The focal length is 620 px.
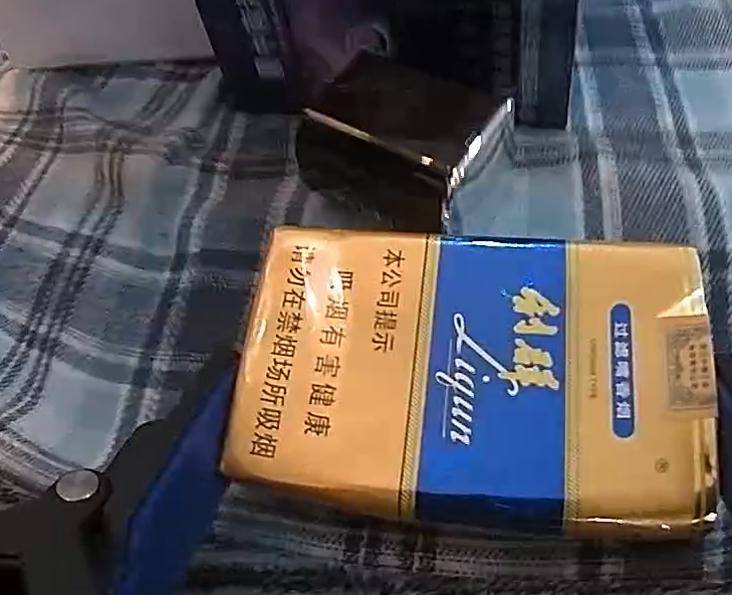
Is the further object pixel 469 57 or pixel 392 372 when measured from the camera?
pixel 469 57

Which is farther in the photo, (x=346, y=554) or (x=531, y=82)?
(x=531, y=82)

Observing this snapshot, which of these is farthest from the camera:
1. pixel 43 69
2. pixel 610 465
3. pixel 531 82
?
pixel 43 69

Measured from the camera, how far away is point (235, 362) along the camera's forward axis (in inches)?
4.51

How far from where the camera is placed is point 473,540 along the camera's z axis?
0.357 ft

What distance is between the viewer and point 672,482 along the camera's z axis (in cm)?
8.8

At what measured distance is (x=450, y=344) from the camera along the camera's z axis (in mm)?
108

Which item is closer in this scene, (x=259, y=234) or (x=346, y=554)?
(x=346, y=554)

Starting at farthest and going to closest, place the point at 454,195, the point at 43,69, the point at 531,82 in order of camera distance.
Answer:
the point at 43,69, the point at 531,82, the point at 454,195

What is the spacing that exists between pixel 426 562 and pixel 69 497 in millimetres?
63

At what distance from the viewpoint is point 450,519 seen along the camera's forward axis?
3.86 inches

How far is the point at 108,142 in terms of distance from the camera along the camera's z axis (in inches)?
7.11

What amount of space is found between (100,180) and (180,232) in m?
0.039

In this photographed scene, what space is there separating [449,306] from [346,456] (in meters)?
0.033

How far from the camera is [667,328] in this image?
0.101 metres

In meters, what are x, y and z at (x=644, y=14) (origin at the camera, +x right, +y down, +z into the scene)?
(0.089, -0.090, 0.170)

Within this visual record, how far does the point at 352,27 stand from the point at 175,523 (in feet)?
0.381

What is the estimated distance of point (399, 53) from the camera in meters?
0.144

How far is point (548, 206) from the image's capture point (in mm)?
143

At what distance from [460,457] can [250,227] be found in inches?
3.32

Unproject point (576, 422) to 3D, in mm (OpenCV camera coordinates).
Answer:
(34, 22, 97)

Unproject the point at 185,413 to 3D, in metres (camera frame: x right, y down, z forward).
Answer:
(-0.030, 0.020, 0.099)

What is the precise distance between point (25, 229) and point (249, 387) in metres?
0.110
